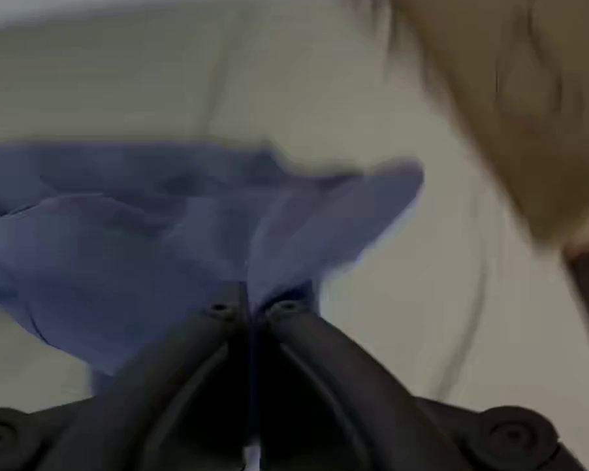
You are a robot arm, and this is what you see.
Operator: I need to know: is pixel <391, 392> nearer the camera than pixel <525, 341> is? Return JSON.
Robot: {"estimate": true}
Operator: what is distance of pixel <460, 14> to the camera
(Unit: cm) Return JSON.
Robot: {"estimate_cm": 40.1}
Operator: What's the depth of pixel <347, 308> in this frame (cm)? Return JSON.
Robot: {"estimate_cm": 28.8}
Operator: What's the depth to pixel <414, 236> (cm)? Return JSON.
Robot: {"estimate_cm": 32.3}
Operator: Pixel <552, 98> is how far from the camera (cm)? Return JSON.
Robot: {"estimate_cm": 28.8}
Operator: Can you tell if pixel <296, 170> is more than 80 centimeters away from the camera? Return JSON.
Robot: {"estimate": false}
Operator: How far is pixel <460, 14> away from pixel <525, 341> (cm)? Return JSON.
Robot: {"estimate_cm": 39.6}
